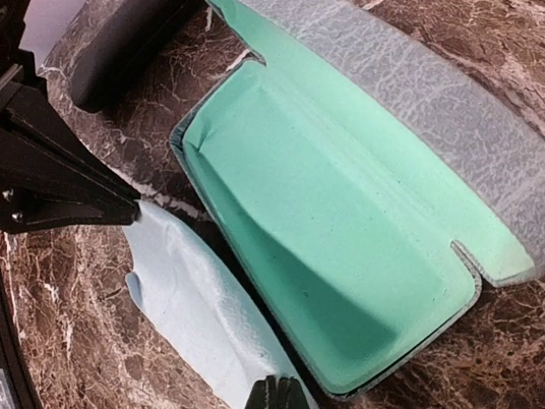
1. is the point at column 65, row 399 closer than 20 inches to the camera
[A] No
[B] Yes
B
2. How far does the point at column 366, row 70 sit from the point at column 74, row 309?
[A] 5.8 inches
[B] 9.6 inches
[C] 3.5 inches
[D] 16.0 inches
B
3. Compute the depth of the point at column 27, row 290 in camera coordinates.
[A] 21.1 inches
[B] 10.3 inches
B
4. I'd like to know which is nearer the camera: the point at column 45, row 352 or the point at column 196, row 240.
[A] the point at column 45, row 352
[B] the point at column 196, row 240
B
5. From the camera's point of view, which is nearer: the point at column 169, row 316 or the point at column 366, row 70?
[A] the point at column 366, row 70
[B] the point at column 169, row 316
A
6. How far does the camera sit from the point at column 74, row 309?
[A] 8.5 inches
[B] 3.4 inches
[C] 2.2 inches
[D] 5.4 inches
A
